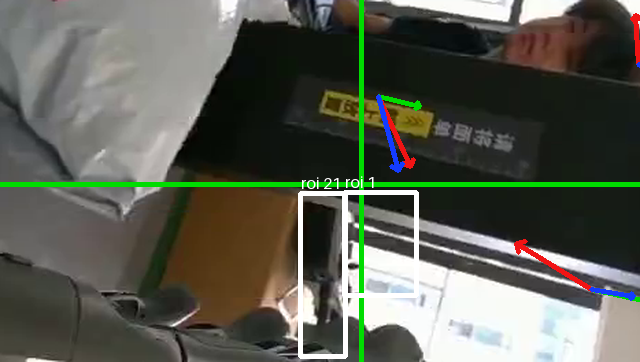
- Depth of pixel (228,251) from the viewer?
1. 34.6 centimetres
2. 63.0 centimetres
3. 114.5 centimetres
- 2. 63.0 centimetres
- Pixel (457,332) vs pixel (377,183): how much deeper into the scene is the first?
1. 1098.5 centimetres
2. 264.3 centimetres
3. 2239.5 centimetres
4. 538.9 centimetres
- 2. 264.3 centimetres
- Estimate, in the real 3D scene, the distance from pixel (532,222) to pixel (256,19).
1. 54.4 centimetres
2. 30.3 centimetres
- 2. 30.3 centimetres
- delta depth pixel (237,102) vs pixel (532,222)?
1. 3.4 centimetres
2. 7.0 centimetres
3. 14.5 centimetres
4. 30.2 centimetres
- 2. 7.0 centimetres
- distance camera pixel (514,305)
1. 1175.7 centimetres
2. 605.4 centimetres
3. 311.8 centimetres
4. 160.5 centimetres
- 3. 311.8 centimetres
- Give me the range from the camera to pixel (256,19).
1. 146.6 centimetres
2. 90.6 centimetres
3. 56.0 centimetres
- 3. 56.0 centimetres
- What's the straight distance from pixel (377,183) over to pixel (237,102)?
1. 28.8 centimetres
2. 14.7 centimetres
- 2. 14.7 centimetres
